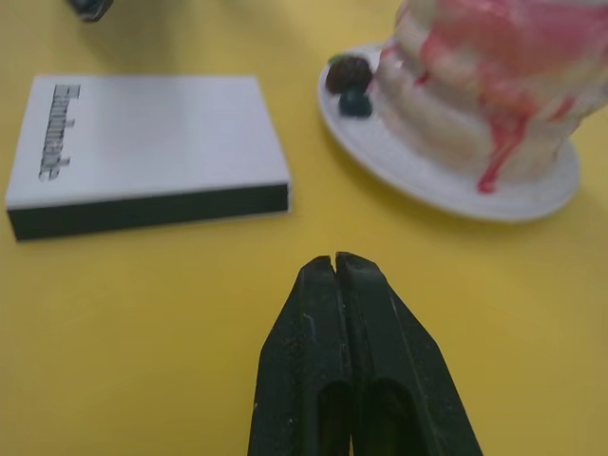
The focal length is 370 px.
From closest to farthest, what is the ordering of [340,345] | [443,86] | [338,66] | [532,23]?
[340,345], [532,23], [443,86], [338,66]

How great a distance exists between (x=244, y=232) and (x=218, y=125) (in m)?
0.05

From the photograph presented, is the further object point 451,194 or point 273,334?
point 451,194

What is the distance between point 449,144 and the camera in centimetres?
13.3

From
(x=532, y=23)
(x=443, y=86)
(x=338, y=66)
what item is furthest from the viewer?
(x=338, y=66)

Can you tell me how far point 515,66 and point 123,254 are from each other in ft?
0.44

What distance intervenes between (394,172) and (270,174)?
0.05 meters

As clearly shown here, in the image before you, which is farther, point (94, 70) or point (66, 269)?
point (94, 70)

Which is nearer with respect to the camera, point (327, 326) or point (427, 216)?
point (327, 326)

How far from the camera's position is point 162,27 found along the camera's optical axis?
0.638ft

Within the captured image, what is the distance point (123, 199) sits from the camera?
4.42 inches

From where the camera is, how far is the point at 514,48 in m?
0.11

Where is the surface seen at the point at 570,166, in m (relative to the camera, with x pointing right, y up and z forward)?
(0.111, 0.024, 0.153)

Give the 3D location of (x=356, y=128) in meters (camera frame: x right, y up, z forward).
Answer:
(0.020, 0.038, 0.147)

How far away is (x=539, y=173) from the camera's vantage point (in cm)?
13.9

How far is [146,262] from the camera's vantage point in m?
0.11

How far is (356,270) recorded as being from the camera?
8.1 cm

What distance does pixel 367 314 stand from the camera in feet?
0.22

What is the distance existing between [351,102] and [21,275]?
0.13 meters

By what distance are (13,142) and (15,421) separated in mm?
99

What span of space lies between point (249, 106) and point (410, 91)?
65 mm

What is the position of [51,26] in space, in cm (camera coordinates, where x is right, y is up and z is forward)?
(-12.5, 9.7, 17.9)

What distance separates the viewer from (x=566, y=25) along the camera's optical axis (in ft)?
0.34
